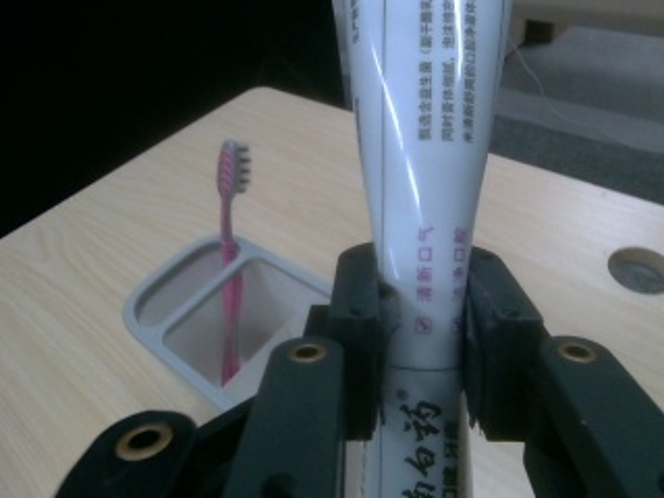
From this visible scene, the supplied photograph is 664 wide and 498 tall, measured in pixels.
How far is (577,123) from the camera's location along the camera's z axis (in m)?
1.481

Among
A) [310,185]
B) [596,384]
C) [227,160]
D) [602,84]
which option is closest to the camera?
[596,384]

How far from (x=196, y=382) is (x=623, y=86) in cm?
192.0

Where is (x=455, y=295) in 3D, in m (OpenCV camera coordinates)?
(0.023, 0.009, 0.083)

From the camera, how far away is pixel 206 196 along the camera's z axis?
499 millimetres

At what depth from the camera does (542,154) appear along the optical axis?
4.611ft

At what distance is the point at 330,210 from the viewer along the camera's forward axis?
17.71 inches

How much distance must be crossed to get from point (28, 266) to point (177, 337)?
1.037 ft

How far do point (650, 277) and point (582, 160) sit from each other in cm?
119.3

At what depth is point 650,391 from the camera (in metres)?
0.274

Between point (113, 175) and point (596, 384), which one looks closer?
point (596, 384)

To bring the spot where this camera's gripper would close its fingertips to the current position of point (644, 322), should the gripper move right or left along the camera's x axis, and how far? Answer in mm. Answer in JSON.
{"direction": "right", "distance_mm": 207}

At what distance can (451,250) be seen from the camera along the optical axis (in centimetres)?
8.1

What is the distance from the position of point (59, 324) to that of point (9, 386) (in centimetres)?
5.7

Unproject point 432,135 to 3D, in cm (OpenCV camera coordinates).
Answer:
(1.8, -2.0, 7.7)

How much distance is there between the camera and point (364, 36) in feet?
0.259

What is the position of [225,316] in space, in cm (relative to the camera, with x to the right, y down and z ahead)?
(-6.1, 3.9, 26.6)

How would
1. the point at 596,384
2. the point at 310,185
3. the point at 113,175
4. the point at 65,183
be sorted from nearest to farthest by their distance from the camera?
the point at 596,384 < the point at 310,185 < the point at 113,175 < the point at 65,183

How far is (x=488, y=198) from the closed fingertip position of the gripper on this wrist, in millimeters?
343

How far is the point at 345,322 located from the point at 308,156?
0.463 metres

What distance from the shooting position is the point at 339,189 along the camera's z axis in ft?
1.543

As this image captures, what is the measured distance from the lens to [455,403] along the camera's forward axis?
0.275 ft

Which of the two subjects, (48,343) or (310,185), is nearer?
(48,343)

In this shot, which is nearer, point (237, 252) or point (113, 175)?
point (237, 252)

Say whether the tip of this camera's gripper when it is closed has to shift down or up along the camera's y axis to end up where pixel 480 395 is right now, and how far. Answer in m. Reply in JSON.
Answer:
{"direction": "down", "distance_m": 0.018}

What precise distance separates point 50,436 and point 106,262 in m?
0.169

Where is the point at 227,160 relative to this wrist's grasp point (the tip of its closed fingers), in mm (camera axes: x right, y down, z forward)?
(-75, -55, 141)
